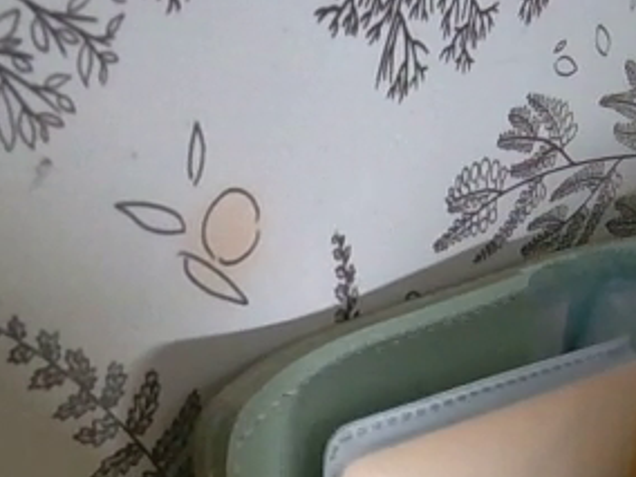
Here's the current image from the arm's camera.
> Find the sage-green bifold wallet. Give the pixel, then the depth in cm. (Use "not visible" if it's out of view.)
(390, 393), 10.0 cm
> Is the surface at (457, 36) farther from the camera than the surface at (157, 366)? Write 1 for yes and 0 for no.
1
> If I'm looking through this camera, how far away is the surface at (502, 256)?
about 12.2 cm
